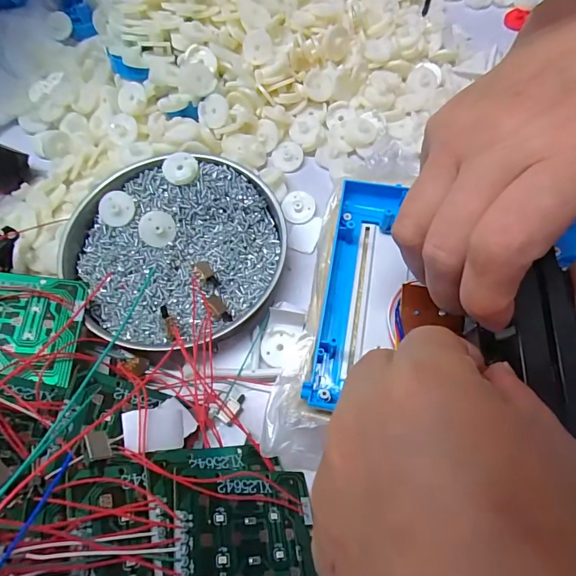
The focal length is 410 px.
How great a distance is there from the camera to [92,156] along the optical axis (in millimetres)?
296

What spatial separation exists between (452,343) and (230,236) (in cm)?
16.7

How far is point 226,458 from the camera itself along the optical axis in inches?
7.83

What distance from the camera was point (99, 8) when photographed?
0.341 m

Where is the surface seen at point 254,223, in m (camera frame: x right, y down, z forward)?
(-0.022, -0.043, 0.273)

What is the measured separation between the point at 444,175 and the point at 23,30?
39.7 cm

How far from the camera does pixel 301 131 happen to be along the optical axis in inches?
11.82

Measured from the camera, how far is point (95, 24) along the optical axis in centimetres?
34.7

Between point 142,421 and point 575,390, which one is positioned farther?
point 142,421

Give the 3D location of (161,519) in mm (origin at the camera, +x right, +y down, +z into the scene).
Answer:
(-50, 92, 163)

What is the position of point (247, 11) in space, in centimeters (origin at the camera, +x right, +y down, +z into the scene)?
(-3.0, -20.7, 30.7)

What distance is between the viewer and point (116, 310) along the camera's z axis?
0.817 ft

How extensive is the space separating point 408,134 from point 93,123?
23.7 centimetres

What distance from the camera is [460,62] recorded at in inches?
13.01

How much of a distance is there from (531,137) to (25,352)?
24.1cm

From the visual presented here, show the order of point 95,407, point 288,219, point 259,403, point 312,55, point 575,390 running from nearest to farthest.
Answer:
point 575,390, point 95,407, point 259,403, point 288,219, point 312,55

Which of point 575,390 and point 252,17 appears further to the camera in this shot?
point 252,17

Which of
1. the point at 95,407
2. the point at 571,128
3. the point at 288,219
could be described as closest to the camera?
the point at 571,128

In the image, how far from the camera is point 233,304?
0.253m

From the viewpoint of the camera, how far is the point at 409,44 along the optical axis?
0.323 meters

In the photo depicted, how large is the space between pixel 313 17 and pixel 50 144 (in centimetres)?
22.0

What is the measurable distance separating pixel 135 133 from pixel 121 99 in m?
0.027
